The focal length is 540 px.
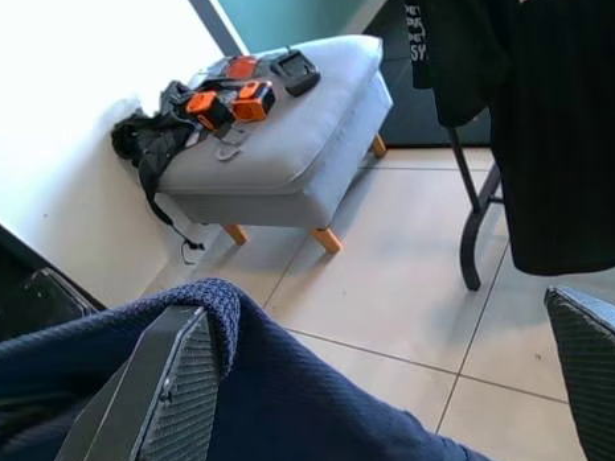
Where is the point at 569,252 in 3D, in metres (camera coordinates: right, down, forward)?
(0.424, 0.036, 0.840)

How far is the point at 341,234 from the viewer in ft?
4.454

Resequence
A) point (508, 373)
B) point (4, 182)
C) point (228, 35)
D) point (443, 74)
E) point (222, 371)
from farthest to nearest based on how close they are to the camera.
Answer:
point (228, 35), point (4, 182), point (508, 373), point (443, 74), point (222, 371)

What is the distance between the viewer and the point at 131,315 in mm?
113

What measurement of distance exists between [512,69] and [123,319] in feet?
2.231

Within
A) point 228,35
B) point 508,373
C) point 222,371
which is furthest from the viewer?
point 228,35

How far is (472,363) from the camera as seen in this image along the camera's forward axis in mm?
965

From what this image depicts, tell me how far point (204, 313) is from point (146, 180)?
49.09 inches

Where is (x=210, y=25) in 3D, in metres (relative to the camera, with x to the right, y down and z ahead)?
(-0.267, -0.571, 1.508)

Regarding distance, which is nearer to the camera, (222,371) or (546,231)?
(222,371)

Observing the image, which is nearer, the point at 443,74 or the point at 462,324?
the point at 443,74

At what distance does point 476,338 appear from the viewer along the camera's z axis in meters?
0.992

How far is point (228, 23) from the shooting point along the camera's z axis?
60.71 inches

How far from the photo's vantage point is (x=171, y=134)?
1.282 m

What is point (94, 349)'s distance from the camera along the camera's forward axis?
0.114 metres

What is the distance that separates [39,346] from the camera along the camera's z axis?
114 mm

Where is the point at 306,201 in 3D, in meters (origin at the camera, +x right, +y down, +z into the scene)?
(-0.002, -0.063, 1.150)

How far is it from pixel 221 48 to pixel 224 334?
61.12 inches

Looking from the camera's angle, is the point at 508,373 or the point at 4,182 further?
the point at 4,182

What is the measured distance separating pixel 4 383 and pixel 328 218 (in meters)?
1.095

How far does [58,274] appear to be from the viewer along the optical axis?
4.172 feet

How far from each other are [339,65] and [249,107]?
23.1 cm
